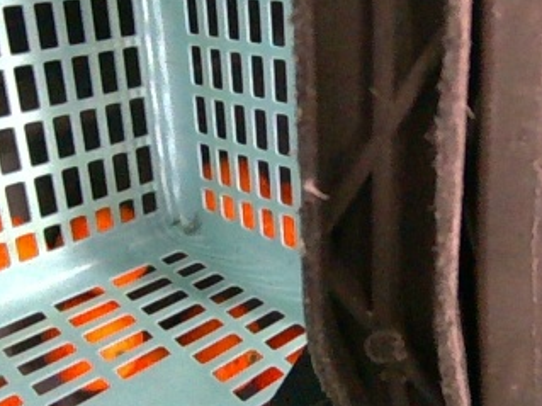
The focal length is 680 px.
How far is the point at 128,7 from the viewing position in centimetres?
35.5

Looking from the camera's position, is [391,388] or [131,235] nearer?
[391,388]

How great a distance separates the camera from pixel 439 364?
2.85 inches

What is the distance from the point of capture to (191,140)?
0.39m

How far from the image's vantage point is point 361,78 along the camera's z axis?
7.4 cm

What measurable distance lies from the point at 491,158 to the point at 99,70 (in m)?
0.32

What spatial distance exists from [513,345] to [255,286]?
310 mm

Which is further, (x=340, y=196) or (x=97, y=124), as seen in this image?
(x=97, y=124)

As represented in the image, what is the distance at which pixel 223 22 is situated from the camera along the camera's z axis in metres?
0.34

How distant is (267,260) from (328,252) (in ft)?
0.97

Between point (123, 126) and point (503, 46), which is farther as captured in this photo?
point (123, 126)

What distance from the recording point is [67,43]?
34.4cm

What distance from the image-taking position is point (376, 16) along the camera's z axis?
0.234ft

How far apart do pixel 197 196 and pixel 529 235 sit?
33.7cm

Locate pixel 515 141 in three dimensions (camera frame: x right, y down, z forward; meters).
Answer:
(0.026, -0.006, 0.069)

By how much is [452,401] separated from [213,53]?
0.30 m

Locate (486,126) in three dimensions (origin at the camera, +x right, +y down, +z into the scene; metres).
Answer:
(0.023, -0.008, 0.069)

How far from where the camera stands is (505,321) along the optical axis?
0.07 meters

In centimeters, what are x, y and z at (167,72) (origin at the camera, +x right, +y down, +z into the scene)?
(-5.5, -7.1, 37.3)

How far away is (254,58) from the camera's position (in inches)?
13.20
